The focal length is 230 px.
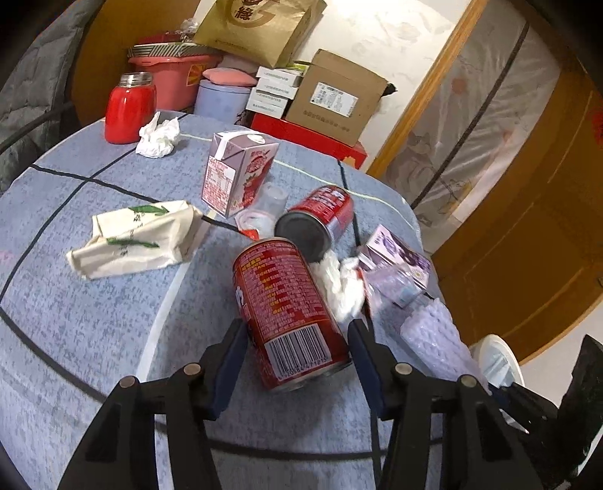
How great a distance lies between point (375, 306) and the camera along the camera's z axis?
205mm

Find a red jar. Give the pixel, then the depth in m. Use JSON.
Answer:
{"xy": [127, 108], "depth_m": 0.192}

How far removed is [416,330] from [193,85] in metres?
0.866

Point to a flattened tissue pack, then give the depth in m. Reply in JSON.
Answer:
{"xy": [139, 237], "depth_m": 0.113}

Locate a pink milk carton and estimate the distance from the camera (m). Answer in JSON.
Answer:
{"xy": [237, 169], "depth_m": 0.168}

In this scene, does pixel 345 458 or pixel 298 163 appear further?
pixel 298 163

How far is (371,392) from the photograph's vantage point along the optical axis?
0.248 feet

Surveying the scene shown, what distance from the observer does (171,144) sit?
0.227 m

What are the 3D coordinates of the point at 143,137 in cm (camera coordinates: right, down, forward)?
(-19.1, -15.4, 20.6)

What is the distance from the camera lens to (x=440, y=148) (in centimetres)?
97.8

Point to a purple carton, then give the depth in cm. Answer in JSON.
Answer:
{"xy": [400, 253], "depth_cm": 21.4}

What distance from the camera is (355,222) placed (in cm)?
28.5

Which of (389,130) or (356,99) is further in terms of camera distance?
(389,130)

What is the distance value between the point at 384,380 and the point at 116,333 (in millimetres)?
147

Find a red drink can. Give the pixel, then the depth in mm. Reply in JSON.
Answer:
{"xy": [287, 313], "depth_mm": 112}

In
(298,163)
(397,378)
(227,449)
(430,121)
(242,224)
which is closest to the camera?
(397,378)

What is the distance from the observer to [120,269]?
4.88 inches

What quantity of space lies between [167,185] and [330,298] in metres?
0.193

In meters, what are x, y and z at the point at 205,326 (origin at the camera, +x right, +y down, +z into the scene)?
(-0.059, 0.040, 0.136)

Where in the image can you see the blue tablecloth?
(94, 321)

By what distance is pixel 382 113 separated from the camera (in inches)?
28.01

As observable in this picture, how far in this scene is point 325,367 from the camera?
0.324ft

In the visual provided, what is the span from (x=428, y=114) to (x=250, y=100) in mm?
893
